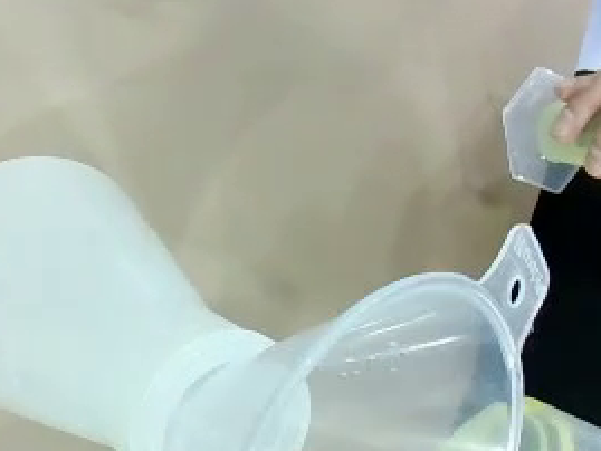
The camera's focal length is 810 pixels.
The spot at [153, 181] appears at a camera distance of 13.8 in.
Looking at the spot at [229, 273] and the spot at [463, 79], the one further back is the spot at [463, 79].
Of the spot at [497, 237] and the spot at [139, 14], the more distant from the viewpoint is the spot at [497, 237].
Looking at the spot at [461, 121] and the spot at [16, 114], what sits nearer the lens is the spot at [16, 114].
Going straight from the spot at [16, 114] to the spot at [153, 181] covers 2.7 in.
